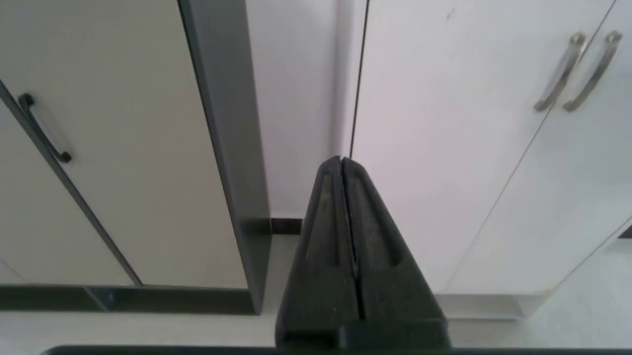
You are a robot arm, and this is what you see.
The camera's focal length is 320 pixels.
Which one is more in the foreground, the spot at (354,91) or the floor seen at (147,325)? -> the spot at (354,91)
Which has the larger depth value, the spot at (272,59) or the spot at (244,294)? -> the spot at (244,294)
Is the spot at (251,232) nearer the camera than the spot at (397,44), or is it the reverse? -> the spot at (397,44)
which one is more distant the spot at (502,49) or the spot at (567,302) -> the spot at (567,302)
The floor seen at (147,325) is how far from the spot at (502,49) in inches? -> 32.2 inches
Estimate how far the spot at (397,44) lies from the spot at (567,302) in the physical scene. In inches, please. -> 31.4 inches
